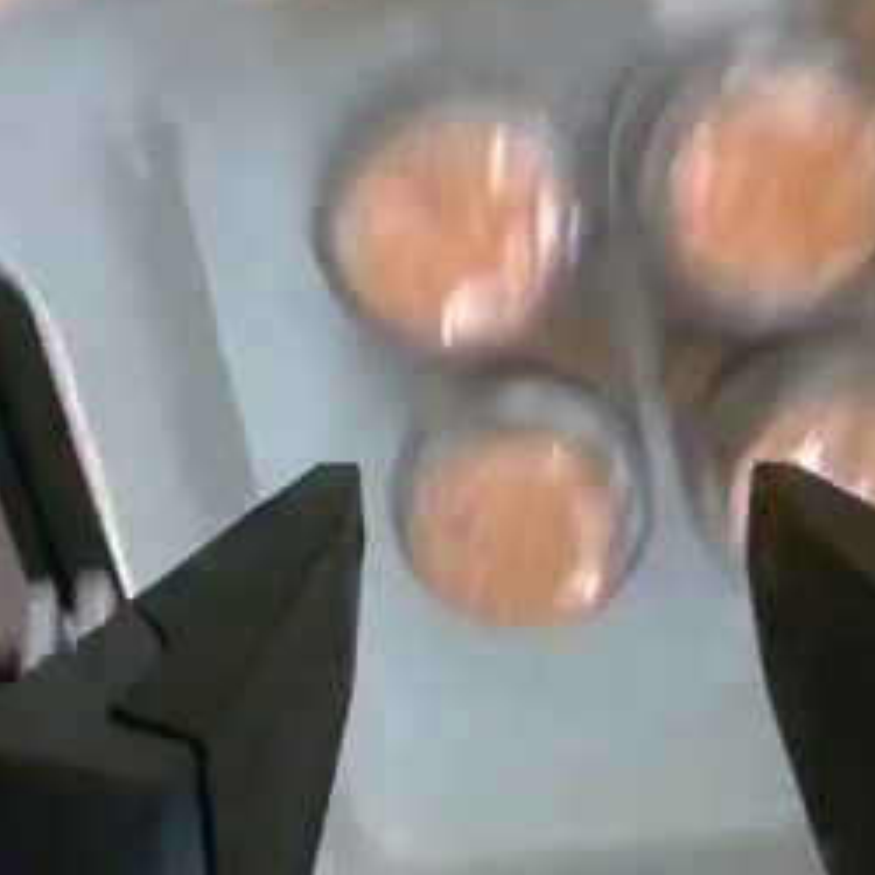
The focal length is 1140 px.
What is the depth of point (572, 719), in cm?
23.2
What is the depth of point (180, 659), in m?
0.07
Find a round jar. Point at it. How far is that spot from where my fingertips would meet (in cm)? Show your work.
Where the fingertips would meet: at (553, 501), depth: about 10.9 cm
Round jar: at (453, 194), depth: about 16.0 cm
Ahead = object depth - fingertip depth = 16.0 - 10.9 = 5.1 cm
Right of the fingertips: about -0.9 cm
Down from the fingertips: about -3.5 cm
Distance = sqrt(ahead^2 + right^2 + down^2) = sqrt(5.1^2 + (-0.9)^2 + (-3.5)^2) = 6.3 cm
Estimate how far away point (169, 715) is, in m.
0.06
